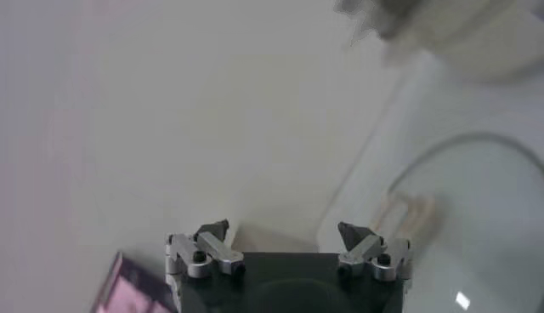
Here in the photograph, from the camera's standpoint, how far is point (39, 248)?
2.610ft

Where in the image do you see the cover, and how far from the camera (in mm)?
(476, 213), 295 mm

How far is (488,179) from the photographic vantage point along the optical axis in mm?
299

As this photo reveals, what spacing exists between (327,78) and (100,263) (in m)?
0.804

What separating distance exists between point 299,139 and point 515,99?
43.3 centimetres

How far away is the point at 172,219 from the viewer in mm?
755

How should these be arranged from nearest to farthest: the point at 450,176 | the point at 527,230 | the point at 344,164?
the point at 527,230 → the point at 450,176 → the point at 344,164

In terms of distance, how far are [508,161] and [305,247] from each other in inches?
21.74

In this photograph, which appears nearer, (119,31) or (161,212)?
(119,31)

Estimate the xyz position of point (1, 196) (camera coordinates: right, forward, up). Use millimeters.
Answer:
(-761, 776, -107)

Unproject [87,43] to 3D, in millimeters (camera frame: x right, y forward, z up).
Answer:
(-453, 673, 277)

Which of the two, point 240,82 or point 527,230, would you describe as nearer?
point 527,230

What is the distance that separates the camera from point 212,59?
660 millimetres

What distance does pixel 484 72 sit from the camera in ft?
1.044

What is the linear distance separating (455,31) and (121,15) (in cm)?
68.8

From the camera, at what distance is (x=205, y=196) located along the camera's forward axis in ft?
2.413

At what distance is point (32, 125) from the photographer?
0.720m

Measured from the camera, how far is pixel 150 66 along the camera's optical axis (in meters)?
0.674
